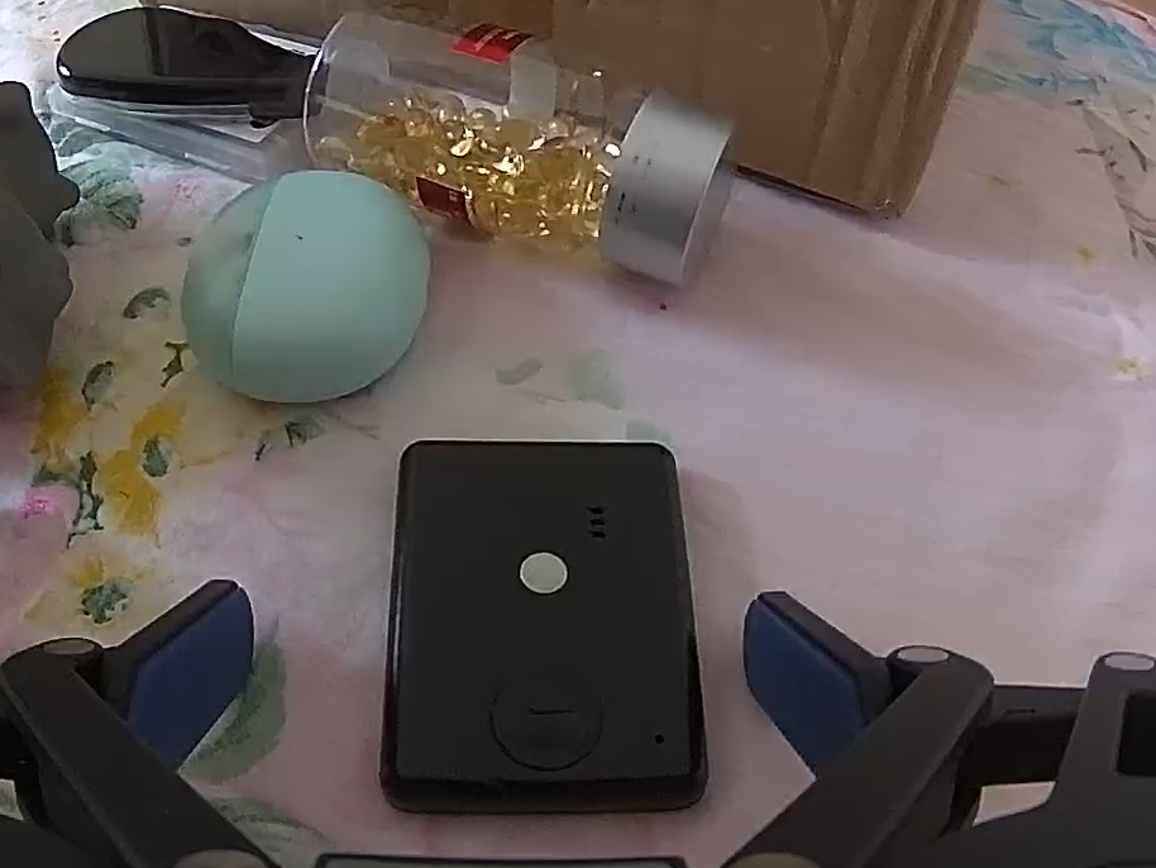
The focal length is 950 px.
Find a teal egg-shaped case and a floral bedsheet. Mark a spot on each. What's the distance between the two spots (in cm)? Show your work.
Teal egg-shaped case: at (306, 290), depth ~ 18.0 cm
Floral bedsheet: at (977, 404), depth ~ 19.2 cm
Offset in the image plane ~ 14.5 cm
Depth offset = 19.2 - 18.0 = 1.2 cm
Total distance = sqrt(offset in the image plane**2 + depth offset**2) = sqrt(14.5**2 + 1.2**2) = 14.5 cm
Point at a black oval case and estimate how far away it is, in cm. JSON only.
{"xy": [167, 62], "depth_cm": 23.0}
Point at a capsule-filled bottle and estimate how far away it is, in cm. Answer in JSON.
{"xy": [509, 144], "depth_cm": 19.8}
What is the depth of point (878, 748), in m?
0.073
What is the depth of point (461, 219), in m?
0.223
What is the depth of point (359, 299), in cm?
18.2
